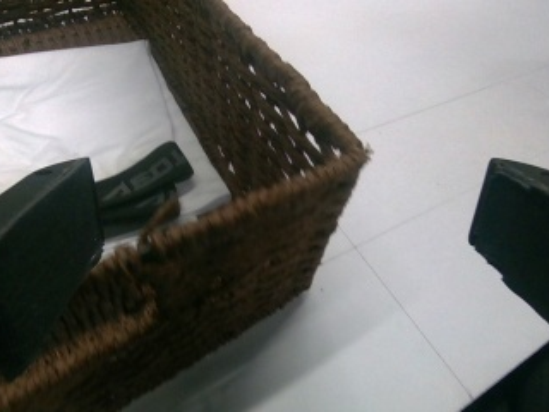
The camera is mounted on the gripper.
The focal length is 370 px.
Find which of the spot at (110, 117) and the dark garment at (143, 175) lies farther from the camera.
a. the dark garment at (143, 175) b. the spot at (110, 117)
b
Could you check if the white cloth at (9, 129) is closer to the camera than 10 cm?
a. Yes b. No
b
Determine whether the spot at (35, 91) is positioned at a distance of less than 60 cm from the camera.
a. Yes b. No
a
